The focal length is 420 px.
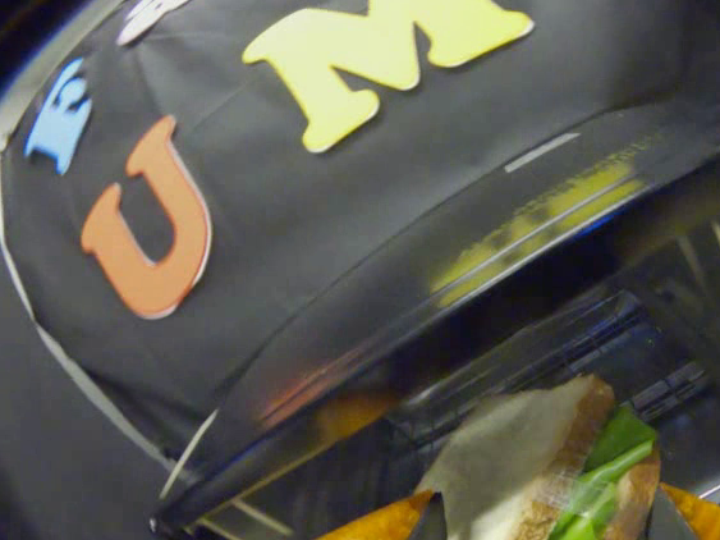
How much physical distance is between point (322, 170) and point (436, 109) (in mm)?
167

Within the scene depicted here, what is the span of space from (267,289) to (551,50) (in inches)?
20.60

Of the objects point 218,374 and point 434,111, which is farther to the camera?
point 218,374

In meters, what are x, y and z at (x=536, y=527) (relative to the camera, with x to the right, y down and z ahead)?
(0.048, 0.091, 0.096)

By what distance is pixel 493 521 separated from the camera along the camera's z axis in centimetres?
10.9

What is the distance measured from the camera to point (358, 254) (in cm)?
54.5

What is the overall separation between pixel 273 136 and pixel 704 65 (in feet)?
1.941

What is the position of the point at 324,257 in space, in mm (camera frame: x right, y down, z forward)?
(-50, -19, 561)

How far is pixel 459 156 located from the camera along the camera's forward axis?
1.597ft

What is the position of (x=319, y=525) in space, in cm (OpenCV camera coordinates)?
(-4.0, 16.1, 20.0)

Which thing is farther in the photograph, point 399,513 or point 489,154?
point 489,154

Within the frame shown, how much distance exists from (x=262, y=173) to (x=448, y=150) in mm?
256

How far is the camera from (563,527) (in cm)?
9.6

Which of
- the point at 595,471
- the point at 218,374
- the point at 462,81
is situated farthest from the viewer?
the point at 218,374

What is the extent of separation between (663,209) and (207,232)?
2.030 feet

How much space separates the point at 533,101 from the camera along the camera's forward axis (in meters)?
0.443

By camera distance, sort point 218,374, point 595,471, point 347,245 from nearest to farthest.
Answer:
point 595,471 → point 347,245 → point 218,374

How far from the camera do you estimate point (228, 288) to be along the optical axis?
0.618 meters

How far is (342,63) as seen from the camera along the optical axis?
0.505 metres

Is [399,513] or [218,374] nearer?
[399,513]

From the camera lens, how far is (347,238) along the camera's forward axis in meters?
0.546

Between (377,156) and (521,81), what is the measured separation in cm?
20.7

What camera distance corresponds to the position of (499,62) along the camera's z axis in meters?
0.445
